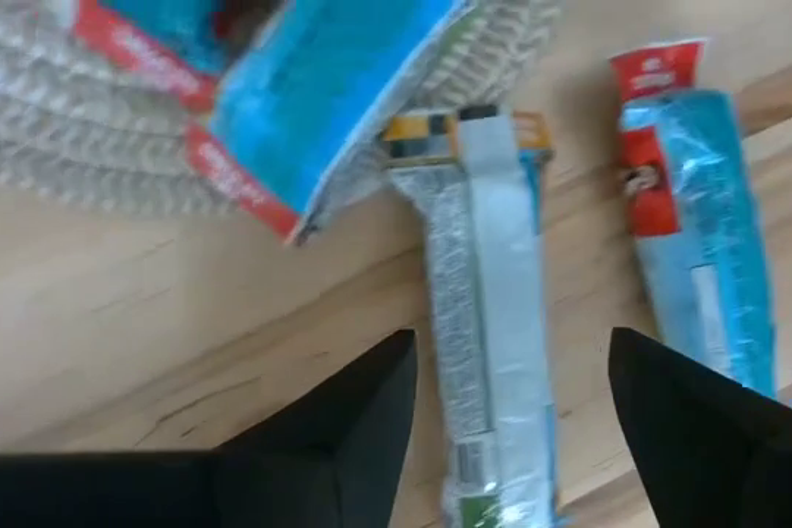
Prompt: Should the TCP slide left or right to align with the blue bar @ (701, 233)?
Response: right

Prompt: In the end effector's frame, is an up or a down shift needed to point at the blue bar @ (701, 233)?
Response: Move up.

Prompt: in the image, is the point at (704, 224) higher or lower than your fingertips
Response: In the image, the point at (704, 224) appears higher than the fingertips.

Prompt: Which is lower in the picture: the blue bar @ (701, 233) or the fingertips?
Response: In the picture, the fingertips appear lower than the blue bar @ (701, 233).

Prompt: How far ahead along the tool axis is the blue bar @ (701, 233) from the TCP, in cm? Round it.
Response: Close to 2 cm.

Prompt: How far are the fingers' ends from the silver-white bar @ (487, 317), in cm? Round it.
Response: About 1 cm.

